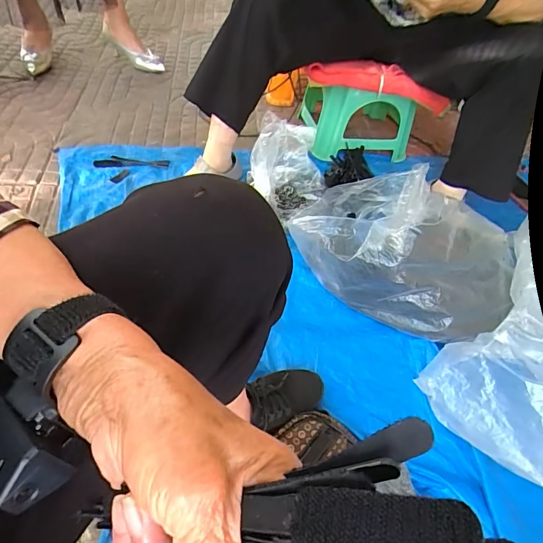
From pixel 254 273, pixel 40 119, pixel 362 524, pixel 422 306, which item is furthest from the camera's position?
pixel 40 119

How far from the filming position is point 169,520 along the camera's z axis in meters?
0.138

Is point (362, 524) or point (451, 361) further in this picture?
point (451, 361)

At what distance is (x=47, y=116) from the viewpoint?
1011 mm

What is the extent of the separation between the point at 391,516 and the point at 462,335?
67.8 centimetres

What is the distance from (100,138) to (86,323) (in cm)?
94.0

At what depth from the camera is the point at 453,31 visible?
72.7cm

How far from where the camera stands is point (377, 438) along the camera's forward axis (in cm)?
14.6

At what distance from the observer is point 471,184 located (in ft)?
2.759

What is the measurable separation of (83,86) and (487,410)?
47.98 inches

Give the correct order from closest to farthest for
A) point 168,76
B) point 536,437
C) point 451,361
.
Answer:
point 536,437 → point 451,361 → point 168,76

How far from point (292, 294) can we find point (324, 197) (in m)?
0.233

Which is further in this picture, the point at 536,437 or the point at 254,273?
the point at 536,437

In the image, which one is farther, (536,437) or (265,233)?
(536,437)

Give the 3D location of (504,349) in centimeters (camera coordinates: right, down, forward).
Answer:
(35.5, 12.0, 61.5)

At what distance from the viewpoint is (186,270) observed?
27.4cm

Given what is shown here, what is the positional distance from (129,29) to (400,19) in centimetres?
83.9

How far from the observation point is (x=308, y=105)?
1.099 meters

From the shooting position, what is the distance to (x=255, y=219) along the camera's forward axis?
0.289 meters

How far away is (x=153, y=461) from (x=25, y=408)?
98 mm

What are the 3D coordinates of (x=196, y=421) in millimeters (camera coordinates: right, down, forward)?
(-29, 58, 157)

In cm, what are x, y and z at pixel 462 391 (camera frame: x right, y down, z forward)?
(29.8, 18.7, 62.9)

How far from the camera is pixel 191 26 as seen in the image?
4.679ft
